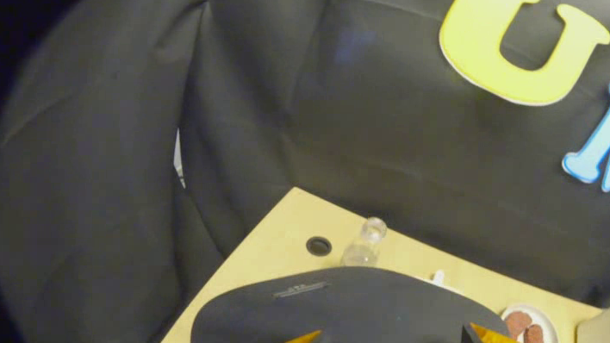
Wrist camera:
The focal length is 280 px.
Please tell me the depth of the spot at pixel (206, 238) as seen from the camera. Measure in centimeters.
103.2
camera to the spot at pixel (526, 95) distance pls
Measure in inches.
15.9
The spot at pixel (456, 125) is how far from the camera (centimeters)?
50.9
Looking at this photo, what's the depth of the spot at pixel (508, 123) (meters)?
0.452
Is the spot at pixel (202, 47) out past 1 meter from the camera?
No.
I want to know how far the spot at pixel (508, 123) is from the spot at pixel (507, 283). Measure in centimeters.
50.8
